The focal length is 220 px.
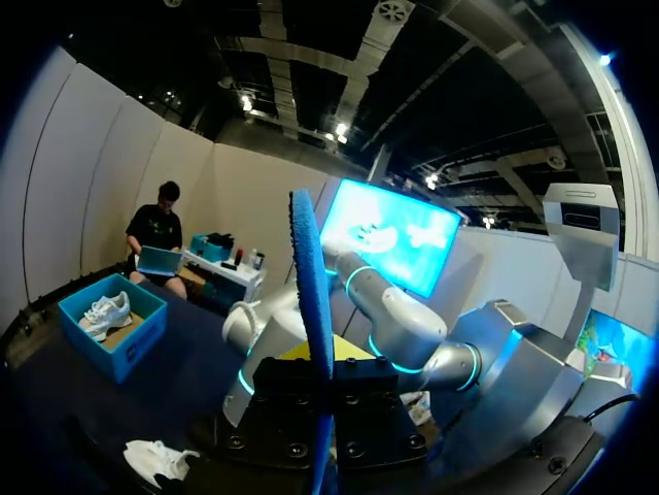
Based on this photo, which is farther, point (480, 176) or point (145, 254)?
point (480, 176)

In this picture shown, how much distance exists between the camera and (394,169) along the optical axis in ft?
19.061

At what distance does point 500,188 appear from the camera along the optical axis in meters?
4.344

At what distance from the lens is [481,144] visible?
130.30 inches

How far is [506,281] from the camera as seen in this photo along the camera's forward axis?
82.33 inches

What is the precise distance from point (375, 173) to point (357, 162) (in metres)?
0.907

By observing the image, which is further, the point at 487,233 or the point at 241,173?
the point at 487,233

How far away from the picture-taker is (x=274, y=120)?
17.351 feet

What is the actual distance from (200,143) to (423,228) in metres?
2.714

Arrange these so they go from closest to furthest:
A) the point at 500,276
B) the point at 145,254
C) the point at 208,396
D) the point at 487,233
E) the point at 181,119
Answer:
1. the point at 208,396
2. the point at 145,254
3. the point at 500,276
4. the point at 487,233
5. the point at 181,119

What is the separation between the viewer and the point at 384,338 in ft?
1.105

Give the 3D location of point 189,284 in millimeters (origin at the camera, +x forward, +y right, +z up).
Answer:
(1652, -1228, -280)

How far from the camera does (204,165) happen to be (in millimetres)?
2370

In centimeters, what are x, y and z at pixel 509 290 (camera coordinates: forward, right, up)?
(200.8, 228.6, -47.3)

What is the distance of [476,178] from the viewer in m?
4.616

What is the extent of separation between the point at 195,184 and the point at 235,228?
913 millimetres

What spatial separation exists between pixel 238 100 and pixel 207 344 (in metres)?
6.487

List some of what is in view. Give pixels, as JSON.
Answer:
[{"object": "insole", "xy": [311, 290]}]
